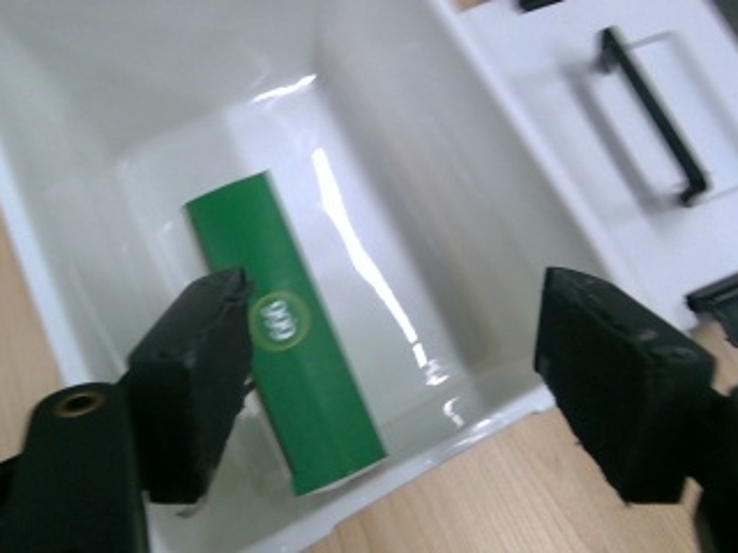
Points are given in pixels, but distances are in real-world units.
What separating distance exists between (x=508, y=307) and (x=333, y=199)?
119 millimetres

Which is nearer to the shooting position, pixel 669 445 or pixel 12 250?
pixel 669 445

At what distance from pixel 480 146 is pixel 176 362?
17.6 cm

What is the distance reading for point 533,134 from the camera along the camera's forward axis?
0.606ft

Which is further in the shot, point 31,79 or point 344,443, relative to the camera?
point 31,79

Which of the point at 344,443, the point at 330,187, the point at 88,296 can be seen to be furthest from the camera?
the point at 330,187

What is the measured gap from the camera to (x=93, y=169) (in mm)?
282

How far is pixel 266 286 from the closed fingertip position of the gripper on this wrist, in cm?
5.2

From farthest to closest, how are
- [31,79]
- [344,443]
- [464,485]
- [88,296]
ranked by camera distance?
[464,485], [31,79], [88,296], [344,443]

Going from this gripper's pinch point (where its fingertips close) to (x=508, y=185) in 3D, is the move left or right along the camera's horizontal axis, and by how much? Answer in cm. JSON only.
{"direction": "right", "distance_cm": 5.2}

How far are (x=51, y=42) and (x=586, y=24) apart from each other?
29.6cm

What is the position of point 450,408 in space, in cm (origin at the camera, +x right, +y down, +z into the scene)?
(4.5, 7.3, 27.7)

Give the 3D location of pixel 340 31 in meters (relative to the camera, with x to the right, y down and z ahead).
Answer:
(-0.016, -0.135, 0.275)

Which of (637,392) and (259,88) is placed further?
(259,88)

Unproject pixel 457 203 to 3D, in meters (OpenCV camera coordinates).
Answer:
(0.046, -0.038, 0.265)

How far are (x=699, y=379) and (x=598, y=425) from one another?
18mm

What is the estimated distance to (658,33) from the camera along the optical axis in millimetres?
312

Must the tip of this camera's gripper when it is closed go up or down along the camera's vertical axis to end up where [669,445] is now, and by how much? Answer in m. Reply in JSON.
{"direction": "down", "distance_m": 0.017}

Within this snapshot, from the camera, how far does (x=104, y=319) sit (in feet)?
0.643

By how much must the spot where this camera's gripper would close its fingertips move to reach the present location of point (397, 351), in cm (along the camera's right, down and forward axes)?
(1.0, 3.6, 17.0)

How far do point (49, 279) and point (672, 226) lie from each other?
0.990ft

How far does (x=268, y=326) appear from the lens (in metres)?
0.149

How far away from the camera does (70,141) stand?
0.847 ft

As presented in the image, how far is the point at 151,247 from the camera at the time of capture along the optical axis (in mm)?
291

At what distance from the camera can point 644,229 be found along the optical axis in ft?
0.926

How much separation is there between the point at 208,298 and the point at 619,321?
66 millimetres

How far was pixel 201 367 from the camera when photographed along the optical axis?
0.071 m
